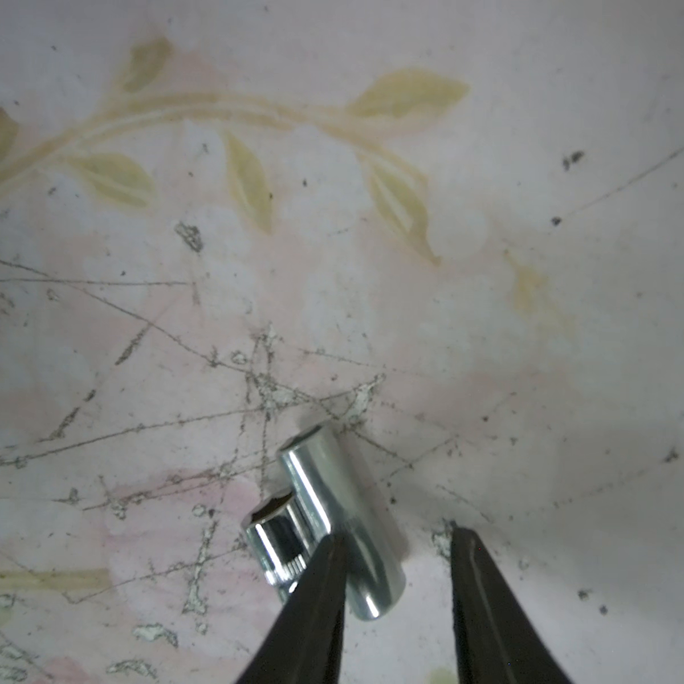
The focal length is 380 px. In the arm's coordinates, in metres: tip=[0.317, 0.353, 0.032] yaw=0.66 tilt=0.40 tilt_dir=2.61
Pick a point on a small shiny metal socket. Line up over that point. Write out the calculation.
Small shiny metal socket: pixel (316, 461)
Where the gripper would land: (406, 515)
Error right in the picture ≈ -0.022 m
Error up in the picture ≈ 0.019 m
Picture right, in the arm's axes = (cos(yaw), sin(yaw)) = (cos(0.66), sin(0.66)) = (0.790, 0.613)
Picture up, in the arm's axes = (-sin(yaw), cos(yaw)) = (-0.613, 0.790)
Move = error right × picture right + error up × picture up = -0.022 × (0.790, 0.613) + 0.019 × (-0.613, 0.790) = (-0.029, 0.002) m
New position = tip + move = (0.317, 0.353) + (-0.029, 0.002) = (0.288, 0.355) m
Distance to move = √((-0.029)² + 0.002²) = 0.029 m
Lined up to begin with (within 0.02 m)? 0.029 ≥ 0.02, so no
